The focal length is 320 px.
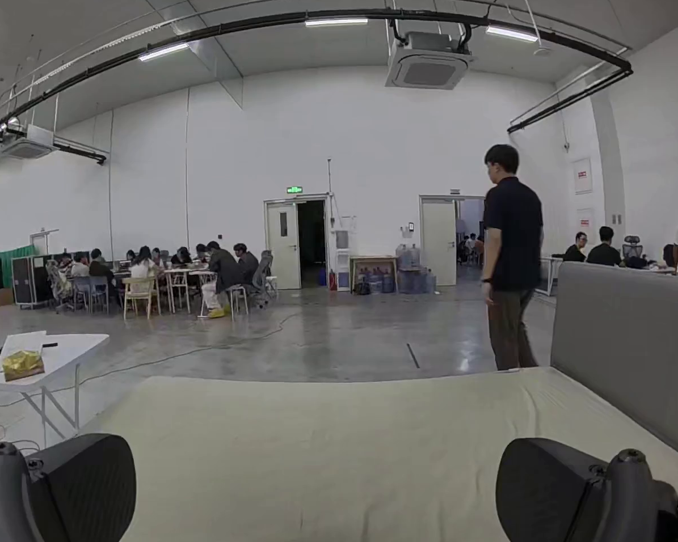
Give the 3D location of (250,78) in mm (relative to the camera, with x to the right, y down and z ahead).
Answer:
(-2114, -4792, 6875)

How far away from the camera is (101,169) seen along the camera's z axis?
6948 mm

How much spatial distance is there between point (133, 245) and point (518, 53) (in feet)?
34.365

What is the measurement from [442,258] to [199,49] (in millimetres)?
6611

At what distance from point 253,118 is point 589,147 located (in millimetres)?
8151

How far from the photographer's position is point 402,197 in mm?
7111

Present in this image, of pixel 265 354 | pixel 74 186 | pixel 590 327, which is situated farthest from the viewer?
pixel 74 186

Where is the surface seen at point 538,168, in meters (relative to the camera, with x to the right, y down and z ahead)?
(5.052, -2.612, 6.930)

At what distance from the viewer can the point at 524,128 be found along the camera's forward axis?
6.874 m

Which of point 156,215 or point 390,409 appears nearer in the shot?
point 390,409

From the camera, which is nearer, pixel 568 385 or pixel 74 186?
pixel 568 385

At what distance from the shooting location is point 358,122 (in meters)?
6.991

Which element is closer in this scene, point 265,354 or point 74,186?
point 265,354

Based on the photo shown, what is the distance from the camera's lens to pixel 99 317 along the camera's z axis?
4633mm

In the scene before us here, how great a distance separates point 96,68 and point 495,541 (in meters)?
5.344

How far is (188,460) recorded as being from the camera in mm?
758

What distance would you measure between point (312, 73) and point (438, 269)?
5.558 metres

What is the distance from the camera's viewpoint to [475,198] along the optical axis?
713.5cm

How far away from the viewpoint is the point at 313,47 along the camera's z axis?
233.86 inches

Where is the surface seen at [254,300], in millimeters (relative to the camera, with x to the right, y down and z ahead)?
(-1557, 535, 5782)

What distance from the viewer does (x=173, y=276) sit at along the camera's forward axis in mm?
5157

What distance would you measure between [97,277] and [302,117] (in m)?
5.557

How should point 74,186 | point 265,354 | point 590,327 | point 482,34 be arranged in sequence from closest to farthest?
point 590,327 < point 265,354 < point 482,34 < point 74,186
